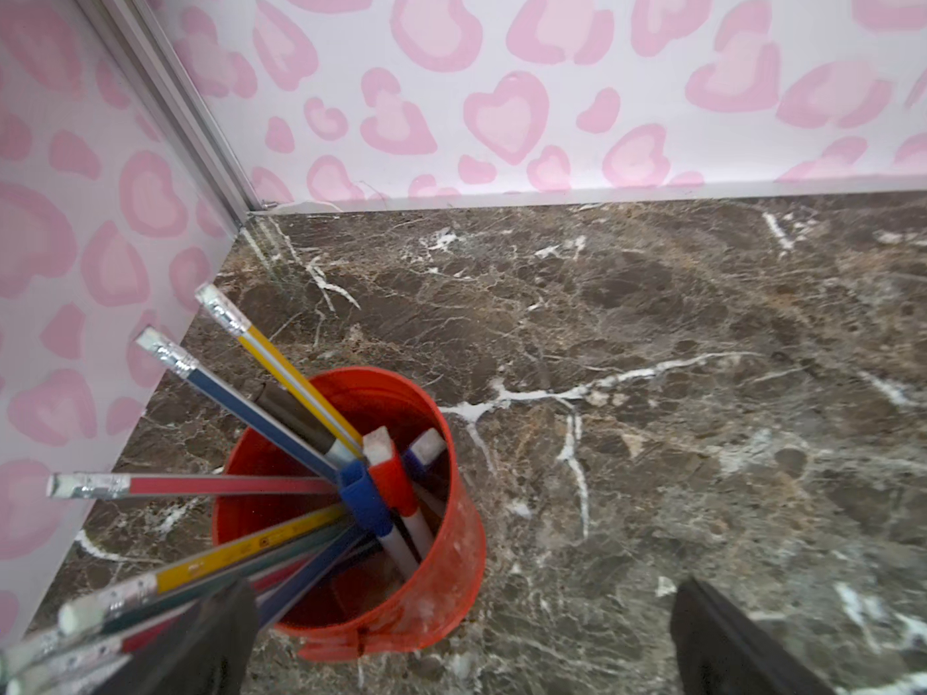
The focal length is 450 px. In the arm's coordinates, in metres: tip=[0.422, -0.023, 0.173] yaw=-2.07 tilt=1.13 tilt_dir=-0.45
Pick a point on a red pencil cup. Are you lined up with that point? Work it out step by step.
Red pencil cup: at (431, 574)
Spot straight below the gripper: (493, 666)
Gap right in the picture ≈ -0.015 m
Gap up in the picture ≈ 0.018 m
Picture right, in the arm's axes = (cos(yaw), sin(yaw)) = (cos(-2.07), sin(-2.07)) = (-0.479, -0.878)
Picture up, in the arm's axes = (-sin(yaw), cos(yaw)) = (0.878, -0.479)
Move = gap right · picture right + gap up · picture up = -0.015 · (-0.479, -0.878) + 0.018 · (0.878, -0.479) = (0.023, 0.005) m
Goal = tip + move = (0.422, -0.023) + (0.023, 0.005) = (0.445, -0.018) m
Distance to move = √(0.023² + 0.005²) = 0.024 m
Lined up (within 0.02 m)? 0.024 ≥ 0.02, so no
